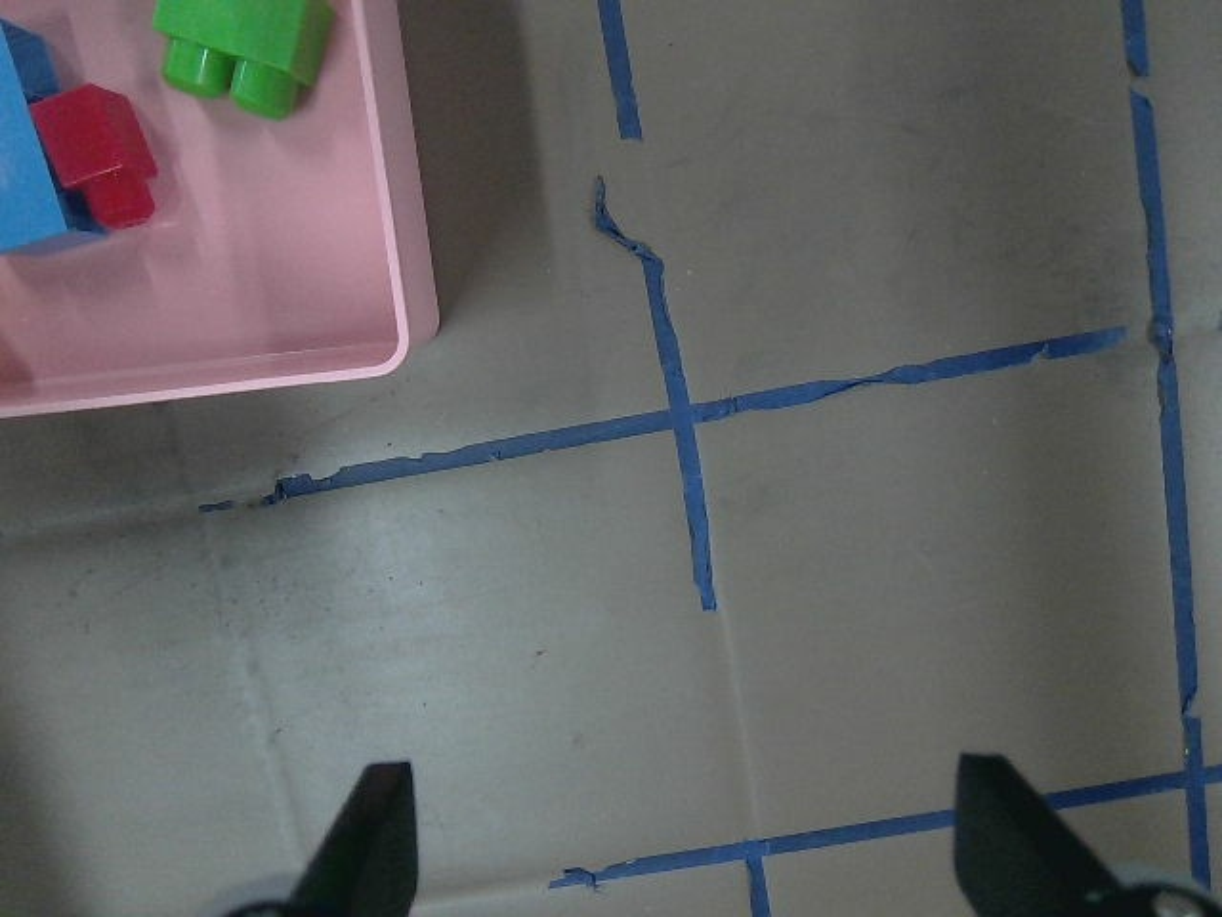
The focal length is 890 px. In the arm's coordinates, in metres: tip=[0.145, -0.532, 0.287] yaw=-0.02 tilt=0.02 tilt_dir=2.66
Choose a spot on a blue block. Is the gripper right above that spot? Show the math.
Blue block: at (44, 220)
Where the gripper would land: (651, 514)
Offset right in the picture ~ -0.269 m
Offset up in the picture ~ 0.145 m
Picture right, in the arm's axes = (cos(yaw), sin(yaw)) = (cos(-0.02), sin(-0.02)) = (1.000, -0.020)
Picture up, in the arm's axes = (-sin(yaw), cos(yaw)) = (0.020, 1.000)
Move = offset right * picture right + offset up * picture up = -0.269 * (1.000, -0.020) + 0.145 * (0.020, 1.000) = (-0.266, 0.150) m
New position = tip + move = (0.145, -0.532) + (-0.266, 0.150) = (-0.121, -0.382) m
Length of the move = sqrt((-0.266)**2 + 0.150**2) = 0.305 m
Lined up (within 0.02 m)? 0.305 >= 0.02, so no
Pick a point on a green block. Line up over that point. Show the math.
Green block: at (249, 48)
Where the gripper would land: (651, 514)
Offset right in the picture ~ -0.171 m
Offset up in the picture ~ 0.215 m
Picture right, in the arm's axes = (cos(yaw), sin(yaw)) = (cos(-0.02), sin(-0.02)) = (1.000, -0.020)
Picture up, in the arm's axes = (-sin(yaw), cos(yaw)) = (0.020, 1.000)
Move = offset right * picture right + offset up * picture up = -0.171 * (1.000, -0.020) + 0.215 * (0.020, 1.000) = (-0.167, 0.218) m
New position = tip + move = (0.145, -0.532) + (-0.167, 0.218) = (-0.022, -0.314) m
Length of the move = sqrt((-0.167)**2 + 0.218**2) = 0.275 m
Lined up to begin with (within 0.02 m)? 0.275 >= 0.02, so no
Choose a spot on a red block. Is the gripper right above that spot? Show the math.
Red block: at (96, 144)
Where the gripper would land: (651, 514)
Offset right in the picture ~ -0.243 m
Offset up in the picture ~ 0.177 m
Picture right, in the arm's axes = (cos(yaw), sin(yaw)) = (cos(-0.02), sin(-0.02)) = (1.000, -0.020)
Picture up, in the arm's axes = (-sin(yaw), cos(yaw)) = (0.020, 1.000)
Move = offset right * picture right + offset up * picture up = -0.243 * (1.000, -0.020) + 0.177 * (0.020, 1.000) = (-0.239, 0.182) m
New position = tip + move = (0.145, -0.532) + (-0.239, 0.182) = (-0.094, -0.350) m
Length of the move = sqrt((-0.239)**2 + 0.182**2) = 0.300 m
Lined up (within 0.02 m)? 0.300 >= 0.02, so no
